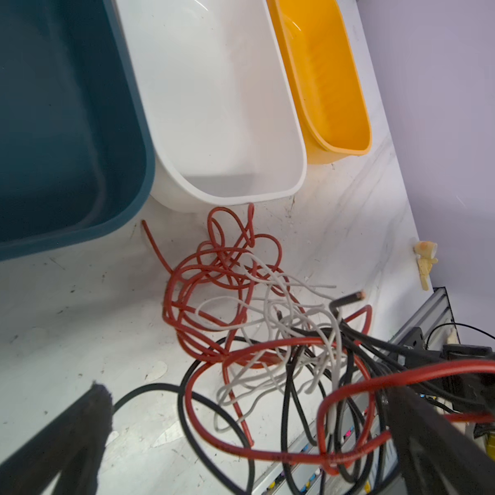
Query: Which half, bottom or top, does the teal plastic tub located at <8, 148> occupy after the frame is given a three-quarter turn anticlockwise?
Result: Top
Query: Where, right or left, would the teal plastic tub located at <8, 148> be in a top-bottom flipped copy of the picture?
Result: Left
